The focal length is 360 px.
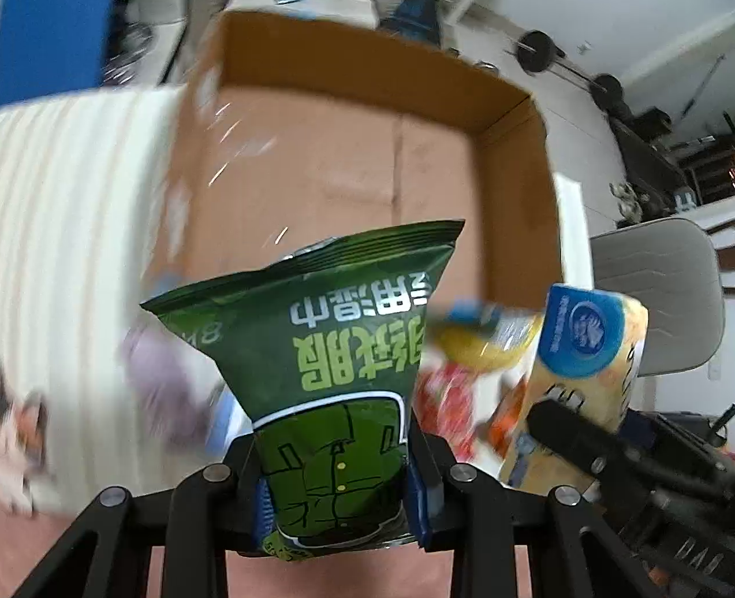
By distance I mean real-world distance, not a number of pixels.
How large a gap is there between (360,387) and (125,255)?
0.981 feet

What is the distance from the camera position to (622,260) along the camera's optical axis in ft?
2.469

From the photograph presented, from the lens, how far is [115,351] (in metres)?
0.260

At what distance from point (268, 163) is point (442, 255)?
290mm

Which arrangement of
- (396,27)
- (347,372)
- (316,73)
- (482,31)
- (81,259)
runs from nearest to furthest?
(347,372) → (81,259) → (316,73) → (396,27) → (482,31)

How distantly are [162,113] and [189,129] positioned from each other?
0.117 meters

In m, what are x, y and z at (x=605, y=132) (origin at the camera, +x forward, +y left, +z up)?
(1.954, -1.768, 1.229)

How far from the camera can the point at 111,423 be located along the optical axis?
249 mm

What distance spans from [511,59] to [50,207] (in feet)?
7.488

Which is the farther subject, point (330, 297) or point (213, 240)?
point (213, 240)

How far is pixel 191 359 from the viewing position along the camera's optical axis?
284 millimetres

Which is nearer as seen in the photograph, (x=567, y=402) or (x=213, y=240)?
(x=567, y=402)

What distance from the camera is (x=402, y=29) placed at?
1139 millimetres

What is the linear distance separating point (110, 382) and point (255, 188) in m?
0.232

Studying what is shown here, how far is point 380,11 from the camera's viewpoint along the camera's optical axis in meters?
0.891

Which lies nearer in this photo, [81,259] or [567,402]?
[567,402]

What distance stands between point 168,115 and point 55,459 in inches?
14.86

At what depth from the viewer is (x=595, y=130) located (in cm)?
188.7

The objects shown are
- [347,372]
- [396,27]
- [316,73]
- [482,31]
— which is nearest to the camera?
[347,372]

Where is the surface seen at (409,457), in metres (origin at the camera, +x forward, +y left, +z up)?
(0.089, -0.012, -0.043)

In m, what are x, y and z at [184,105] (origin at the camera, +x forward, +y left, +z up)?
(0.212, 0.134, 0.148)

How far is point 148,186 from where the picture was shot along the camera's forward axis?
0.286 meters

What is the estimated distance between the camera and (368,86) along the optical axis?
0.340m
